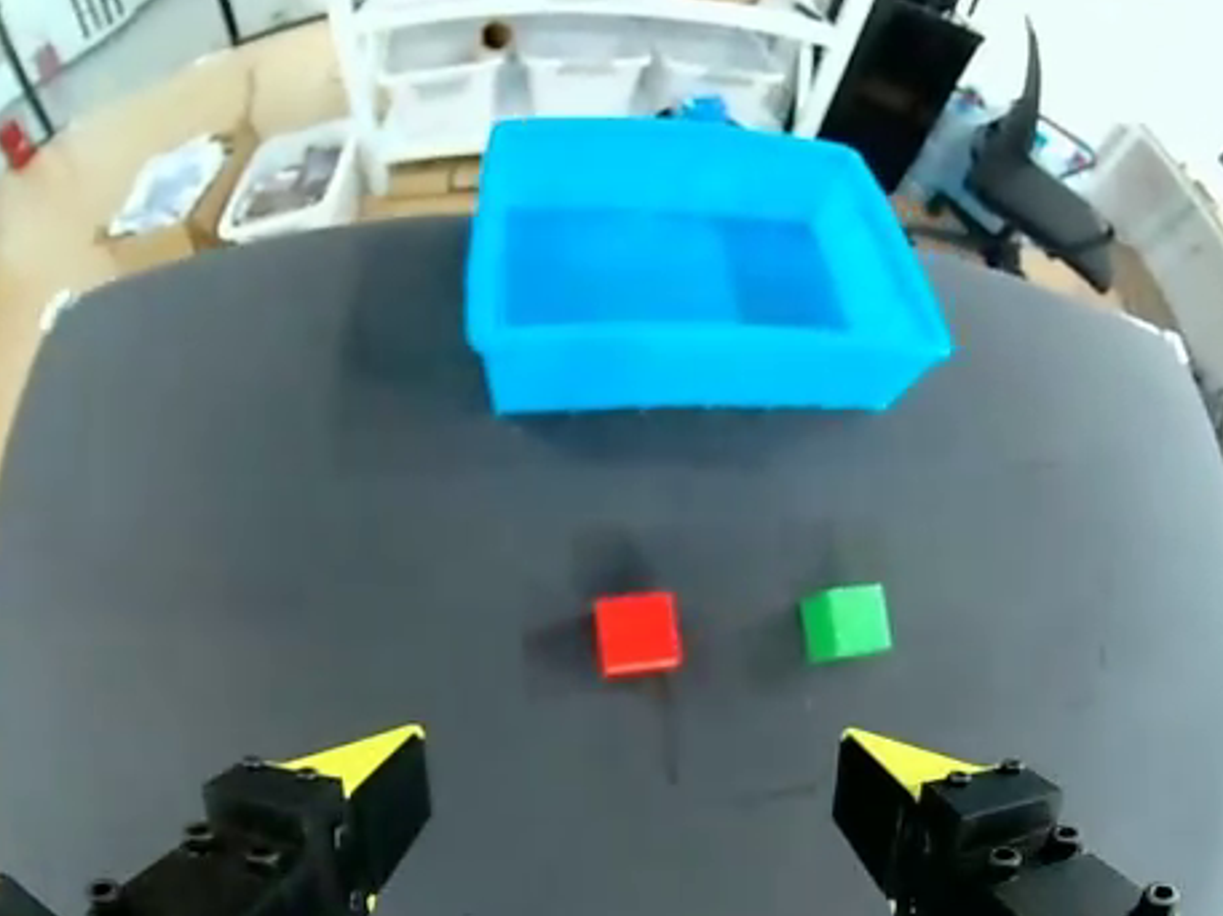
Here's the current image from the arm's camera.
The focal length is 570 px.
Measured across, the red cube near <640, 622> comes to 3 cm.
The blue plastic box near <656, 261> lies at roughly 32 cm from the camera.
